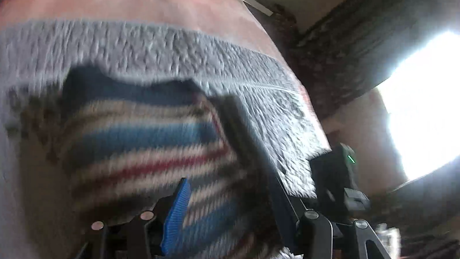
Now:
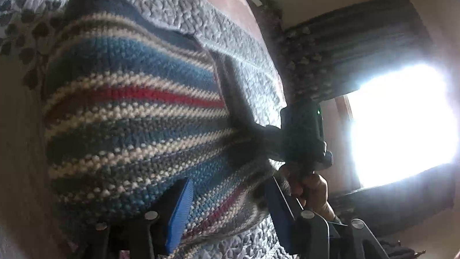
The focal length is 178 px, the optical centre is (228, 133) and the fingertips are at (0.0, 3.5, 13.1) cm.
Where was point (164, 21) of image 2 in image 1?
[160, 72]
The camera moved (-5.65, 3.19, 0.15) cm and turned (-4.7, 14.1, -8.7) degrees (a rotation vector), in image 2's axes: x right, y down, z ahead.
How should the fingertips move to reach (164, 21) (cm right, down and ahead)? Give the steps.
Match in image 1: (160, 72)
Lens distortion: too large to triangulate
Estimated depth ≈ 22.7 cm
Right of the camera ≈ -10.2 cm
Down from the camera ≈ -17.7 cm
Offset = (right, down, depth) - fingertips = (-10.2, -17.7, 22.7) - (0.0, 3.5, 13.1) = (-10.2, -21.2, 9.6) cm
Is that point where the fingertips would close? no
